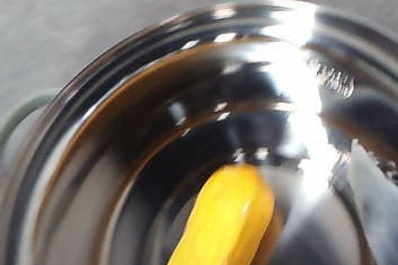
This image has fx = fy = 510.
1. Along the approach axis only, how far from the fingertips to the yellow corn at (214, 245)?
A. 104 mm
B. 42 mm
C. 164 mm
D. 66 mm
A. 104 mm
2. To point the jaws dead-on at the yellow corn at (214, 245), how much should they move horizontally and vertically in the end effector's frame?
A. 18 mm right, 115 mm up
B. 18 mm right, 115 mm down
B. 18 mm right, 115 mm down
